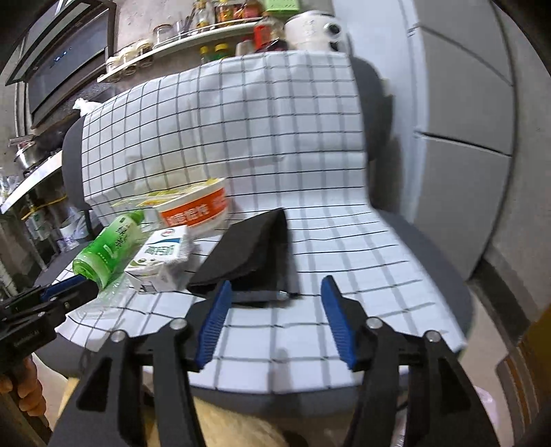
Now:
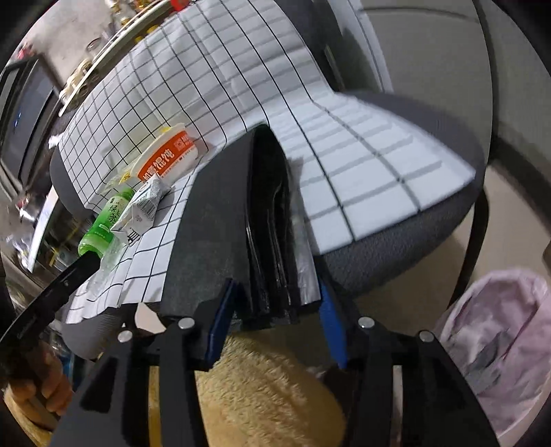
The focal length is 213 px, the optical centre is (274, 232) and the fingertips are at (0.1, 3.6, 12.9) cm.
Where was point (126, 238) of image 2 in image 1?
[139, 286]
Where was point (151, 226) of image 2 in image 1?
[173, 289]
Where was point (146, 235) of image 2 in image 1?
[165, 296]
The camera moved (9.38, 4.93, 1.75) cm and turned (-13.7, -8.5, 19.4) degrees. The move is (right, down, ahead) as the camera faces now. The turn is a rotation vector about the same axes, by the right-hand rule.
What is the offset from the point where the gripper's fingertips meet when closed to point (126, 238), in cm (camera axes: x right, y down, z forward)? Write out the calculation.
In image 1: (139, 286)
Lens distortion: too large to triangulate
Depth ~ 24.5 cm
Right of the camera ~ -20.8 cm
Down from the camera ~ 0.9 cm
From the fingertips = (right, down, depth) - fingertips = (-20.8, 0.9, 24.5) - (0.1, 3.6, 12.9) = (-20.9, -2.7, 11.6) cm
Between the fingers? no
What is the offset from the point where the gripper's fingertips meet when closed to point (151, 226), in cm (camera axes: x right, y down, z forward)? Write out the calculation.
In image 1: (173, 289)
Lens distortion: too large to triangulate
Depth ~ 24.1 cm
Right of the camera ~ -16.0 cm
Down from the camera ~ -0.8 cm
From the fingertips = (right, down, depth) - fingertips = (-16.0, -0.8, 24.1) - (0.1, 3.6, 12.9) = (-16.1, -4.4, 11.2) cm
Between the fingers? no
